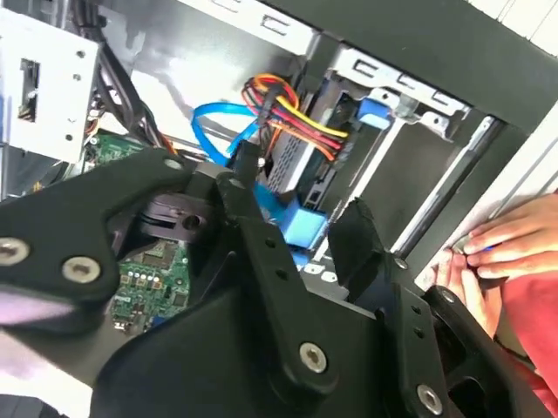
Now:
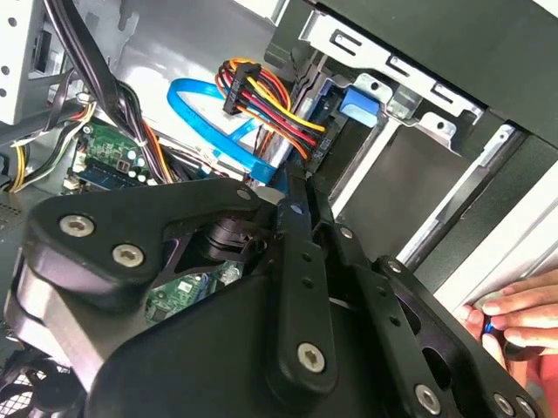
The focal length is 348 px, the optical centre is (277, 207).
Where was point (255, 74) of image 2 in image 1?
[282, 92]
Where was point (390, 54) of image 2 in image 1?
[399, 74]
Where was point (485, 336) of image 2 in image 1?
[463, 271]
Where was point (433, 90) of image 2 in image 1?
[433, 97]
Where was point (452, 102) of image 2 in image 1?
[447, 105]
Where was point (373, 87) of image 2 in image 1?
[384, 97]
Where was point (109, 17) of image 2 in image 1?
[116, 36]
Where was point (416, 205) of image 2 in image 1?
[413, 180]
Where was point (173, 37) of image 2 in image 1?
[167, 42]
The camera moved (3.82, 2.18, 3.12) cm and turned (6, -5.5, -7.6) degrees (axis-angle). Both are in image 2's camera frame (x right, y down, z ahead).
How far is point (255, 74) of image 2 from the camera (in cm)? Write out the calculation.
In image 1: (282, 92)
Lens distortion: small
Corrected for the turn = (282, 92) rotated by (-6, 5.5, 7.6) degrees = (327, 134)
Parallax in x = 327 - 255 = 72 px
Pixels from centre = 327 - 277 = 50 px
Depth = (focal length × move right - pixels from centre × move ahead) / parallax = (348 × 3.82 - 50 × 3.12) / 72 = (1329.36 - 156) / 72 = 1173.36 / 72 = 16.3 cm
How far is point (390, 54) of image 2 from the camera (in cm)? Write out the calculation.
In image 1: (399, 74)
Lens distortion: small
Corrected for the turn = (399, 74) rotated by (-6, 5.5, 7.6) degrees = (448, 129)
Parallax in y = 129 - 54 = 75 px
Pixels from centre = 129 - 207 = -78 px
Depth = (focal length × move down - pixels from centre × move ahead) / parallax = (348 × 2.18 - (-78) × 3.12) / 75 = (758.64 - (-243.36)) / 75 = 1002 / 75 = 13.4 cm
